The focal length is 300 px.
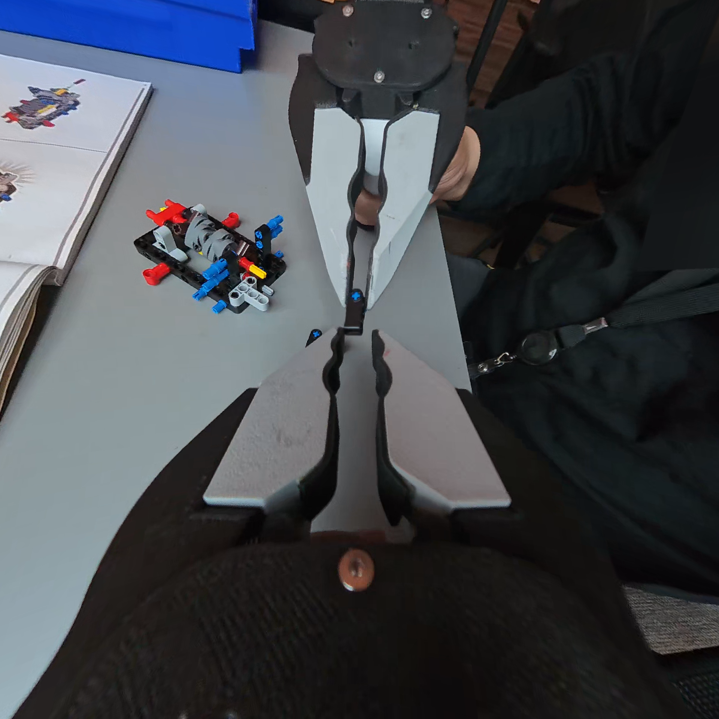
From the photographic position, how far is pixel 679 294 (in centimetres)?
19.1

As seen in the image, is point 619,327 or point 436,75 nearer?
point 436,75

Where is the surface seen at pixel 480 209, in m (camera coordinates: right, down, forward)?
(0.126, -0.157, 0.315)

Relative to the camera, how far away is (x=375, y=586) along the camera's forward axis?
4.8cm

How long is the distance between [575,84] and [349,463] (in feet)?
1.330

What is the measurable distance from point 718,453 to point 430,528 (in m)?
0.219

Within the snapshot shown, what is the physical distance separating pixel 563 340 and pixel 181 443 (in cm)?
27.8

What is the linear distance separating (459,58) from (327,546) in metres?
3.341

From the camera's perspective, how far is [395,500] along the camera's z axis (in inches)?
2.88

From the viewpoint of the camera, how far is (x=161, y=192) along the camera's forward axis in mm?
250

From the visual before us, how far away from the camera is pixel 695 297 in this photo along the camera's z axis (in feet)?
0.607

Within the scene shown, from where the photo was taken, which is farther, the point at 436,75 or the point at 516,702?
the point at 436,75

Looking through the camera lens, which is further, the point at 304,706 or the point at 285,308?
the point at 285,308

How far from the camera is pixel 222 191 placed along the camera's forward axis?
0.867 ft

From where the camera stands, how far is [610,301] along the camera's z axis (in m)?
0.231

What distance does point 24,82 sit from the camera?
0.274 meters

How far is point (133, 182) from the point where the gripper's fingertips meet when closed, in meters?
0.247

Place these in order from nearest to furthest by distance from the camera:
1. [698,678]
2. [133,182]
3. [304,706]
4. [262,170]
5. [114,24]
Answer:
[304,706] < [698,678] < [133,182] < [262,170] < [114,24]

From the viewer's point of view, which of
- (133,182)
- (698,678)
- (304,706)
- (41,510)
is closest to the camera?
(304,706)

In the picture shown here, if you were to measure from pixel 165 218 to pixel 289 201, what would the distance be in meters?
0.110

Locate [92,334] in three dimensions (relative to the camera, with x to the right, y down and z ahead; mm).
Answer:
(-161, -15, 182)

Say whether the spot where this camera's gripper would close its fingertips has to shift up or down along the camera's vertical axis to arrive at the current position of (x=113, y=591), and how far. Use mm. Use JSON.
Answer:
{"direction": "down", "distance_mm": 54}

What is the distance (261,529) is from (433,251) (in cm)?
27.4

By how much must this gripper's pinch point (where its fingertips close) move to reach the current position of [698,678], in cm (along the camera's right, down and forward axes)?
(18.6, 19.0, 1.4)

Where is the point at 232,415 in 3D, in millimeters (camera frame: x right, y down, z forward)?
(-36, 16, 85)

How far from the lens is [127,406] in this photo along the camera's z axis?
16.7 centimetres

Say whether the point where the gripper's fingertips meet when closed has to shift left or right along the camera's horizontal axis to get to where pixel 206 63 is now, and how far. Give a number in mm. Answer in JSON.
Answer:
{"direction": "left", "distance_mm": 181}
